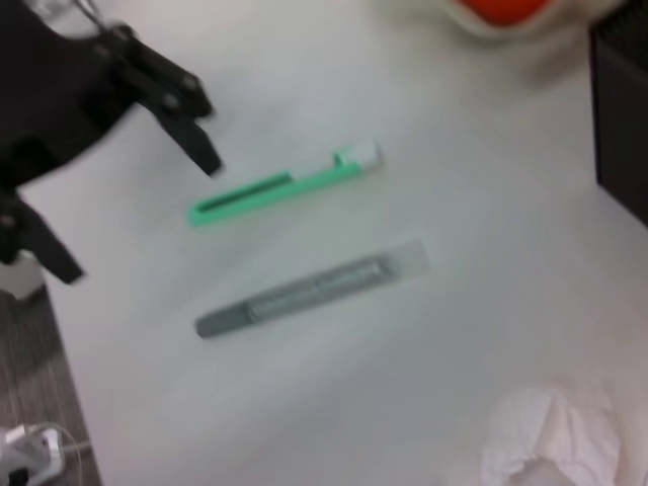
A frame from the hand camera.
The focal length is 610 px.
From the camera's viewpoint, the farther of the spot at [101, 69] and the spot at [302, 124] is the spot at [302, 124].
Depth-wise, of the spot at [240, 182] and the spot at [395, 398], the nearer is the spot at [395, 398].
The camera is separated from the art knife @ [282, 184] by 35.8 centimetres.
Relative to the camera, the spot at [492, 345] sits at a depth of 28.0 centimetres.
